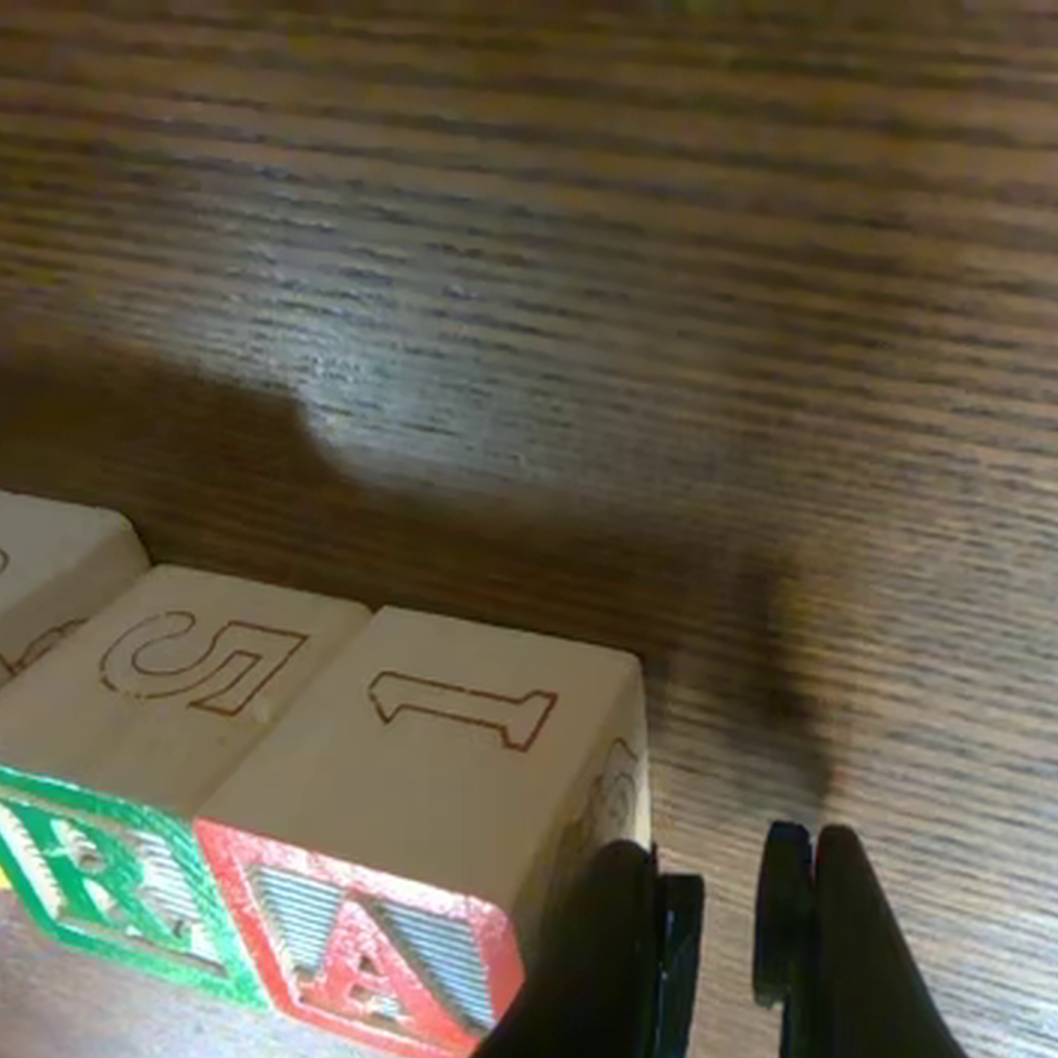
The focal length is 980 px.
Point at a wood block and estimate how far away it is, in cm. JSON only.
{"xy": [421, 804], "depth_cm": 8.4}
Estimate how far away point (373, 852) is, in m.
0.08
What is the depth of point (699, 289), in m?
0.07
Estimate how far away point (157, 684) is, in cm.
9.5
